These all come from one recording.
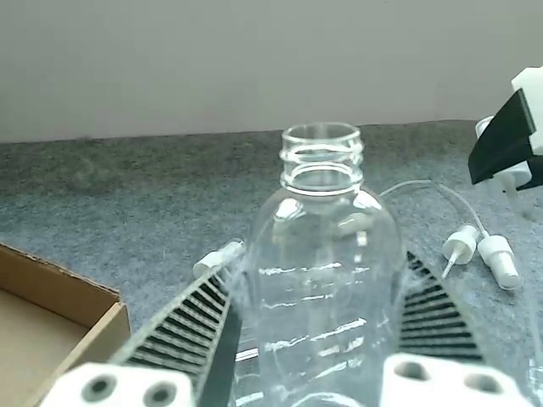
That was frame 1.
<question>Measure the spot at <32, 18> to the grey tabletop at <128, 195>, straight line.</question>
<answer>about 185 mm</answer>
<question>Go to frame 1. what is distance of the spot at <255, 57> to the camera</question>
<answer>about 430 mm</answer>
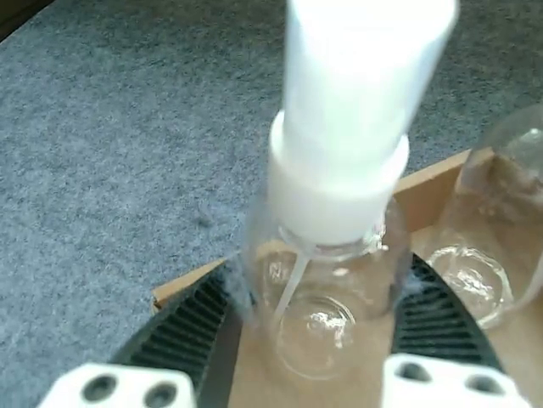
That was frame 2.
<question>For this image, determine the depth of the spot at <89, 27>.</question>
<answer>about 326 mm</answer>
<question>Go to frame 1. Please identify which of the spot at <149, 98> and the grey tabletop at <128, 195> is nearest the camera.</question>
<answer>the grey tabletop at <128, 195></answer>
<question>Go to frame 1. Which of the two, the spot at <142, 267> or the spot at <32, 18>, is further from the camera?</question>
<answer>the spot at <32, 18></answer>
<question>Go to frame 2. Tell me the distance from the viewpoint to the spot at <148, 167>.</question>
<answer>about 232 mm</answer>
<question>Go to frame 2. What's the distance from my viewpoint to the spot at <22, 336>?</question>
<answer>about 184 mm</answer>
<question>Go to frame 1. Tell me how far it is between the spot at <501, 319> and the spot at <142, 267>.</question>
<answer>about 261 mm</answer>
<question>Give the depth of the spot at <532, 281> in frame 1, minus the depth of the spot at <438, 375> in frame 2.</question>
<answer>234 mm</answer>
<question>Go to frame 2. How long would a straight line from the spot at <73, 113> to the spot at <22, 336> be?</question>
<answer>about 154 mm</answer>
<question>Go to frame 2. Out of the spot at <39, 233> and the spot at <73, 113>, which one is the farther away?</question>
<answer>the spot at <73, 113></answer>
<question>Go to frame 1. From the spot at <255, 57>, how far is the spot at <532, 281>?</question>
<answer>about 343 mm</answer>
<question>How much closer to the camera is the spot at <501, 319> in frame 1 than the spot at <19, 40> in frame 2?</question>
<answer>58 mm</answer>
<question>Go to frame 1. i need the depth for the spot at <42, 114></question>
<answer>about 401 mm</answer>
